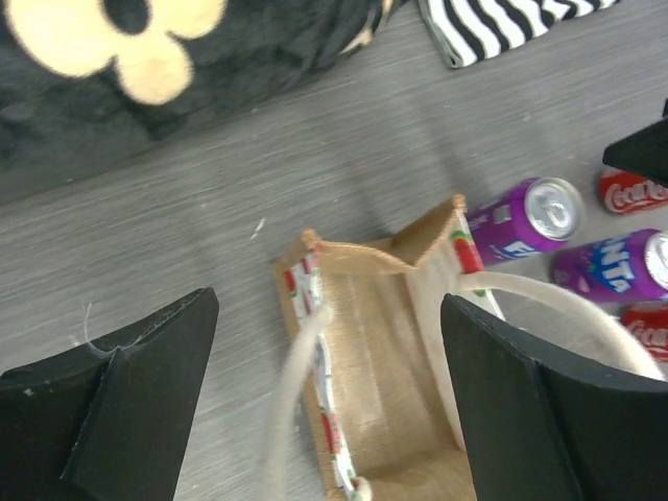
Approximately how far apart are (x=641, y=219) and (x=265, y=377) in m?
0.48

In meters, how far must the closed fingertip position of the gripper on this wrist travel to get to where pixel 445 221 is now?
0.15

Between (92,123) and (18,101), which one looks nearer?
(18,101)

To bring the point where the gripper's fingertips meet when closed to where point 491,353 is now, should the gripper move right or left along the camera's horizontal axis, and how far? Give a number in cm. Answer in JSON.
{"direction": "right", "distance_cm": 4.2}

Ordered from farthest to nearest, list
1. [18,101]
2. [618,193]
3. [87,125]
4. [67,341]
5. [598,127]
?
[598,127] → [618,193] → [67,341] → [87,125] → [18,101]

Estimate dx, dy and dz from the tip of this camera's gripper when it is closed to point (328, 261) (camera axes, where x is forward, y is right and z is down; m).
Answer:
(0.139, -0.002, -0.011)

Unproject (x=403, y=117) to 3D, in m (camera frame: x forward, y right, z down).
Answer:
(0.447, 0.076, -0.148)

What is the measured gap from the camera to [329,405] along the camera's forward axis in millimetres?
243

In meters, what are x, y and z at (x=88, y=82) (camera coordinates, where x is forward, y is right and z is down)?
(0.225, -0.137, -0.095)

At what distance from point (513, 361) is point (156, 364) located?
0.08 meters

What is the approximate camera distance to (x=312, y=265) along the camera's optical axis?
25.5 cm

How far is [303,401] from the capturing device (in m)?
0.38

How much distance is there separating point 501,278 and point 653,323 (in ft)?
0.96

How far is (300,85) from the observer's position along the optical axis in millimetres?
429

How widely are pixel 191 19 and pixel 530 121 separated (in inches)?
15.91

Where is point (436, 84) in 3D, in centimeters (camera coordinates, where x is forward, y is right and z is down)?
(46.3, 11.7, -19.2)

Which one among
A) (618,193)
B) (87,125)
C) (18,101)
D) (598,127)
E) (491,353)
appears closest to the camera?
(491,353)

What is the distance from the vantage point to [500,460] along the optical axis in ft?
0.32

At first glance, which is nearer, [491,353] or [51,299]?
[491,353]

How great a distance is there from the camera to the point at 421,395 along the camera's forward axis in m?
0.40

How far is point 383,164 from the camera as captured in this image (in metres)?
0.43

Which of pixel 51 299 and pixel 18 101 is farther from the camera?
pixel 51 299

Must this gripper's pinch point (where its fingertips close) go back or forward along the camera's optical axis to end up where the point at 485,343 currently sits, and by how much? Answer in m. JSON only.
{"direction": "back", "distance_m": 0.044}

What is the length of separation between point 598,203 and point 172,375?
0.52 m

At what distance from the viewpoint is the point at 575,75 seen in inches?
19.91

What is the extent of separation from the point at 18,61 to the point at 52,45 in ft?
0.06

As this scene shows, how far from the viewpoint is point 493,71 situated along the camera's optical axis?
0.48 metres
